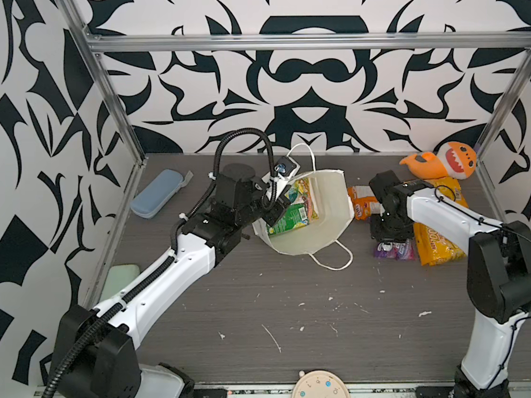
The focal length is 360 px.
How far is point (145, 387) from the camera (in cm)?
54.5
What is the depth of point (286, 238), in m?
1.012
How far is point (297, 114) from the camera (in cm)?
116.6
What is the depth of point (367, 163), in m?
1.262
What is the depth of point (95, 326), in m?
0.411
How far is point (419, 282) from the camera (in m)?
0.948
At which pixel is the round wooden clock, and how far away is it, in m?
(316, 394), 0.749 m
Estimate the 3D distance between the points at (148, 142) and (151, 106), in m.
0.151
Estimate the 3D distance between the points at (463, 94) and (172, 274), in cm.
100.7
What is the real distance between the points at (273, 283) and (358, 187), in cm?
39.9
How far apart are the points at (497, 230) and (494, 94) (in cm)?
74.0
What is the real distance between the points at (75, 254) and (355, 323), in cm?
74.1
